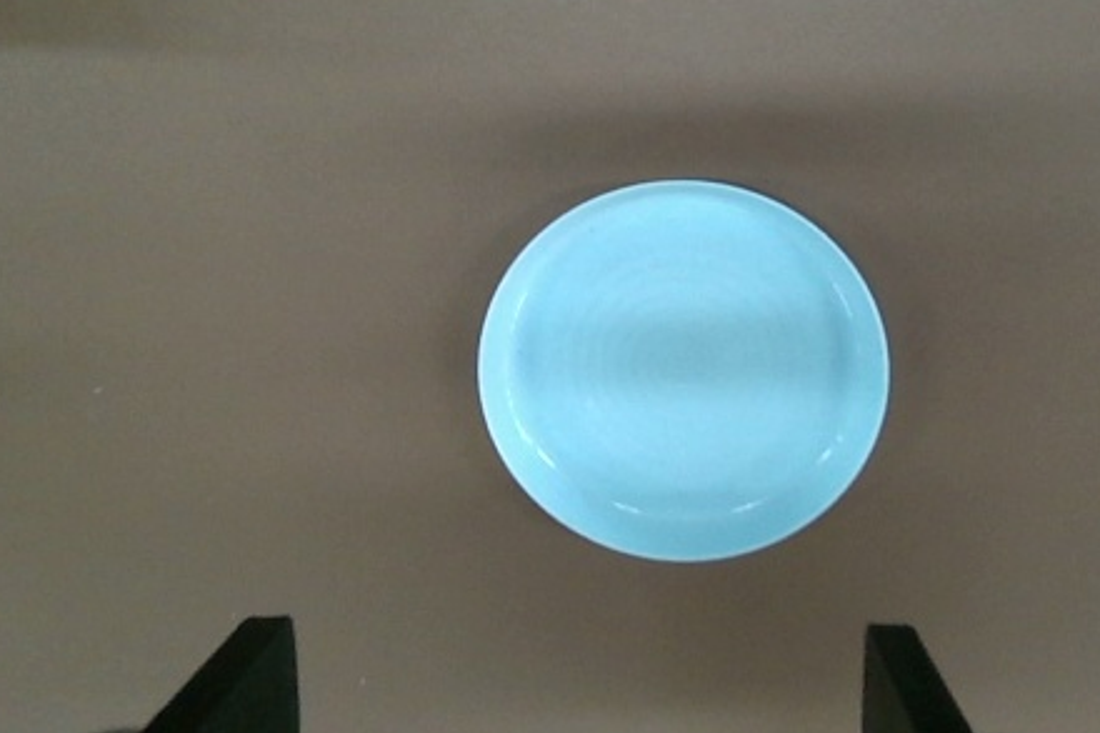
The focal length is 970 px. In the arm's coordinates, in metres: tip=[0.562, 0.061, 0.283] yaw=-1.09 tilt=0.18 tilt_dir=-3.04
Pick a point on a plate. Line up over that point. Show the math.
Plate: pixel (688, 374)
Spot straight below the gripper: (665, 254)
Error right in the image ≈ 0.010 m
Error up in the image ≈ -0.058 m
Image right, in the arm's axes = (cos(yaw), sin(yaw)) = (cos(-1.09), sin(-1.09)) = (0.462, -0.887)
Image up, in the arm's axes = (-sin(yaw), cos(yaw)) = (0.887, 0.462)
Move = error right · image right + error up · image up = 0.010 · (0.462, -0.887) + (-0.058) · (0.887, 0.462) = (-0.047, -0.036) m
Goal = tip + move = (0.562, 0.061) + (-0.047, -0.036) = (0.515, 0.025) m
Distance to move = √((-0.047)² + (-0.036)²) = 0.059 m
Already lined up (within 0.02 m)? 0.059 ≥ 0.02, so no
